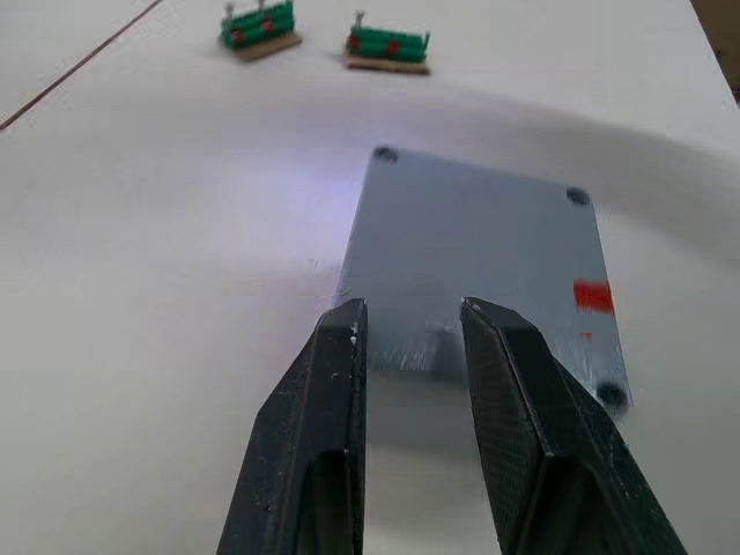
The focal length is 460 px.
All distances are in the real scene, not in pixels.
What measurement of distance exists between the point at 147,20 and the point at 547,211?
0.280 metres

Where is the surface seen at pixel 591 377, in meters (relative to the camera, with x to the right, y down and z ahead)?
(0.051, 0.024, 0.106)

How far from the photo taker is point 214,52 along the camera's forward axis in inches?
10.52

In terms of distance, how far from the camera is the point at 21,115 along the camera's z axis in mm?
215

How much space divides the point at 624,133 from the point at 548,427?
268 millimetres

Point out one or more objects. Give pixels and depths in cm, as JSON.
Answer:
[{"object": "lid", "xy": [475, 254], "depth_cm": 12.2}]

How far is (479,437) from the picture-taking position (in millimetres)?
85

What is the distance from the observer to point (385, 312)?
0.106 meters

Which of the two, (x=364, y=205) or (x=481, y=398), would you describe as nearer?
(x=481, y=398)

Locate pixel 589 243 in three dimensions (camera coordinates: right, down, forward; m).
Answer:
(0.063, -0.009, 0.132)

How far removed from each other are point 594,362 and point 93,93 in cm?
26.2

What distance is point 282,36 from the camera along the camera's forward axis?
0.272m

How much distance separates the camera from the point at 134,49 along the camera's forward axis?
0.857 feet

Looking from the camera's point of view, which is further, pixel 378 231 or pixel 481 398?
pixel 378 231

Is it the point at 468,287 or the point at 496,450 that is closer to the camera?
the point at 496,450

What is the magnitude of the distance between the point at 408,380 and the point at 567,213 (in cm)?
7.4

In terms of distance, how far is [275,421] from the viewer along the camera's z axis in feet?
0.211

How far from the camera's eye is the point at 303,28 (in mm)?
294
